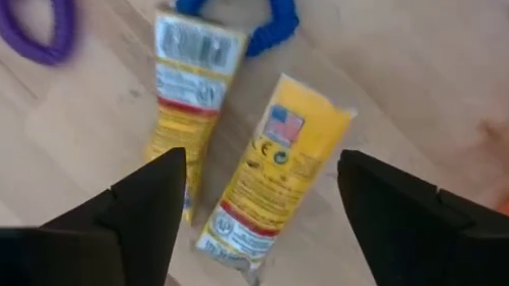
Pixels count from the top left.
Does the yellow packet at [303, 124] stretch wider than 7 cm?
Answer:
No
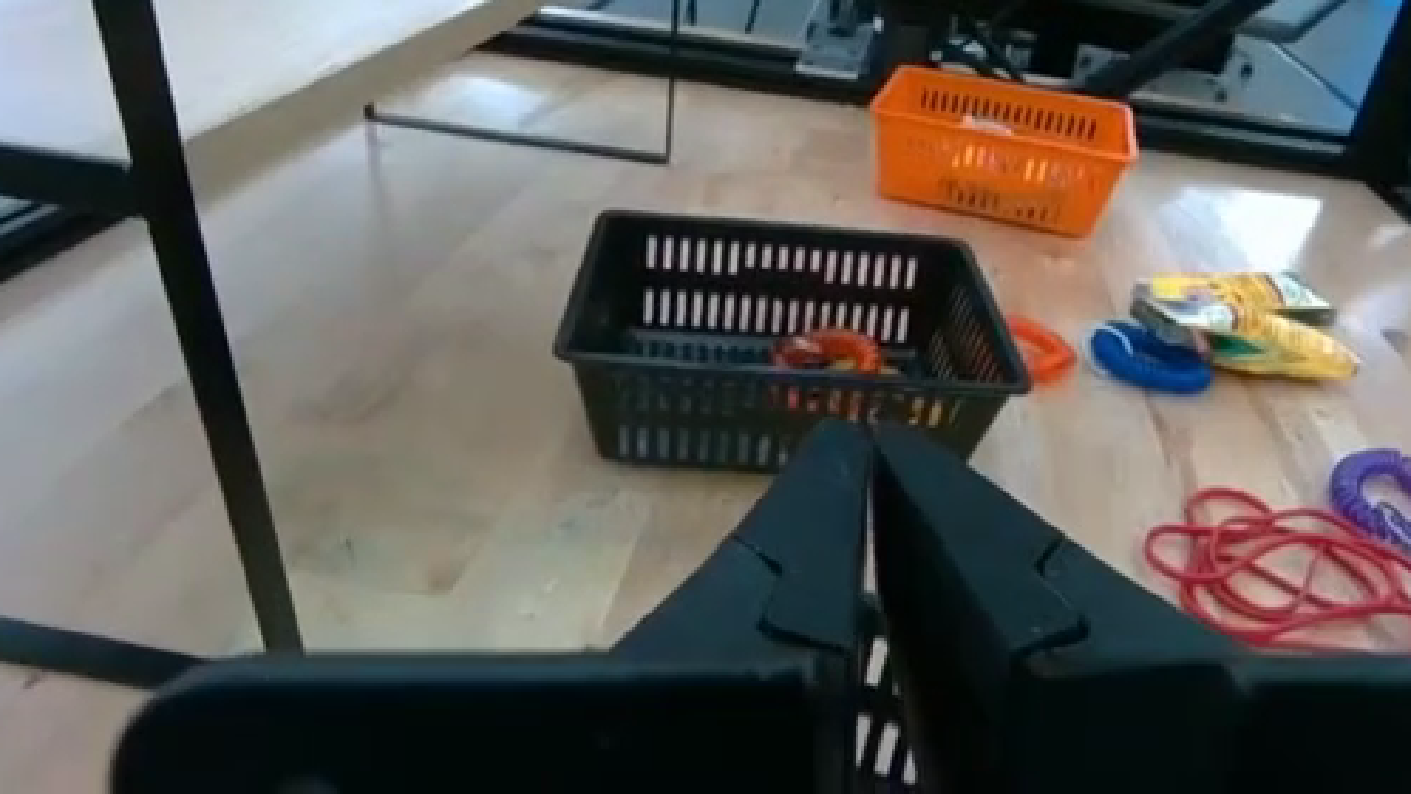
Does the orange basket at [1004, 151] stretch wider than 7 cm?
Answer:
Yes
